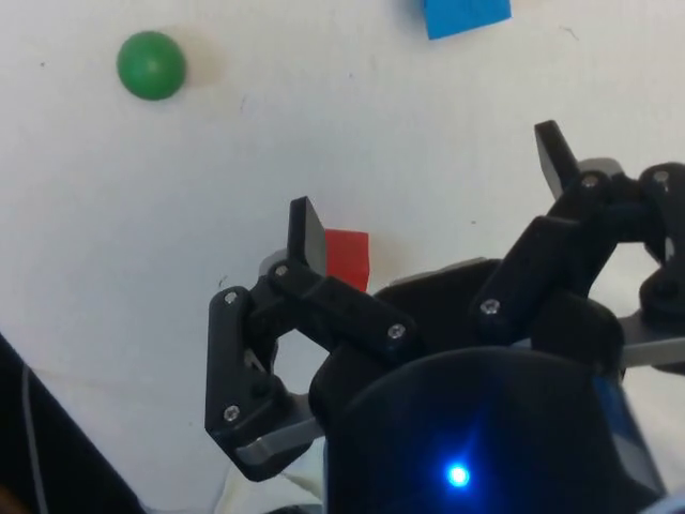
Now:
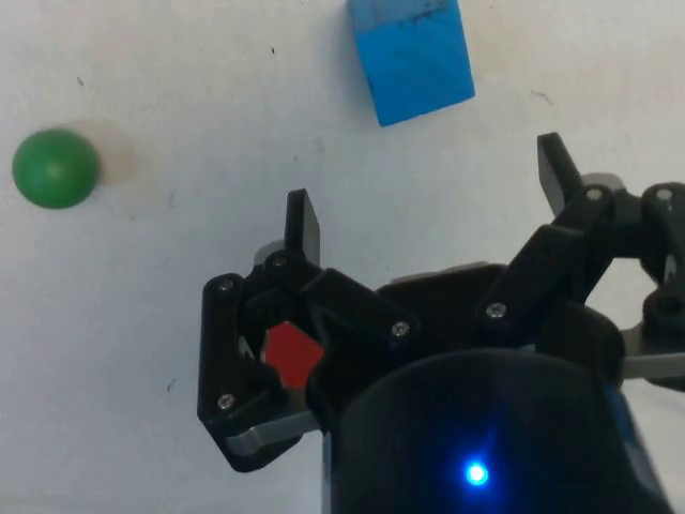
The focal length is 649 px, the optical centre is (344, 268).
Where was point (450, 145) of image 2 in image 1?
[486, 69]
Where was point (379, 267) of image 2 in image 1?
[415, 181]
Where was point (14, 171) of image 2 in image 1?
[118, 64]
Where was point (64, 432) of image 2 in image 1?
[128, 318]
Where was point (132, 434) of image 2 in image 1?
[186, 325]
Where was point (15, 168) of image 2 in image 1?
[119, 62]
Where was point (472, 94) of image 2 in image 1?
[508, 15]
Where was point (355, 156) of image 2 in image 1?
[403, 75]
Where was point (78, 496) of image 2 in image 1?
[132, 382]
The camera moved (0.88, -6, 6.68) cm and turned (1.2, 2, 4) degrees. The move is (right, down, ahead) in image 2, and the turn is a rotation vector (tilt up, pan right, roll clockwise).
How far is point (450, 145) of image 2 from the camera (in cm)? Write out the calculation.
Same point in image 1: (486, 69)
Lens distortion: small
With the camera's turn undone = (486, 69) rotated by (-1.2, -2, -4) degrees = (448, 77)
Shift in y = 77 - 145 = -68 px
Pixels from centre = 77 - 268 = -191 px
Depth = (focal length * move down - pixels from centre * move ahead) / shift = (649 * (-6) - (-191) * 6.68) / (-68) = (-3894 - (-1275.88)) / (-68) = -2618.12 / (-68) = 38.5 cm
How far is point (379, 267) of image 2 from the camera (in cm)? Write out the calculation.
Same point in image 1: (415, 181)
Lens distortion: small
With the camera's turn undone = (415, 181) rotated by (-1.2, -2, -4) degrees = (386, 191)
Shift in y = 191 - 267 = -76 px
Pixels from centre = 191 - 268 = -77 px
Depth = (focal length * move down - pixels from centre * move ahead) / shift = (649 * (-6) - (-77) * 6.68) / (-76) = (-3894 - (-514.36)) / (-76) = -3379.64 / (-76) = 44.5 cm
